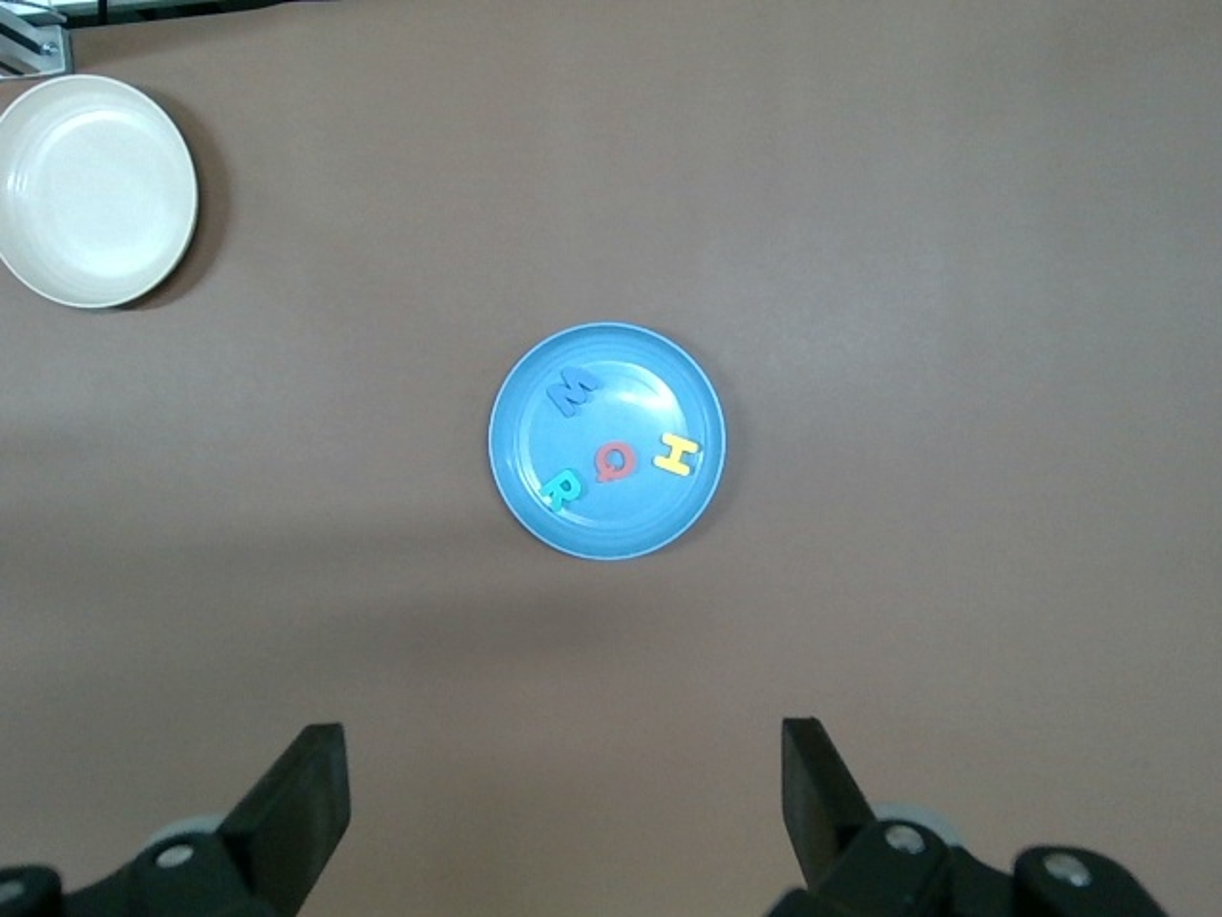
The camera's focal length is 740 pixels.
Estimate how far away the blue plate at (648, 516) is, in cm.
61.9
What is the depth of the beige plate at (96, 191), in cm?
64.1
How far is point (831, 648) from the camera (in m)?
0.637
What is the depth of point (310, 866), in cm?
13.1
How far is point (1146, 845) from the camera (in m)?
0.625
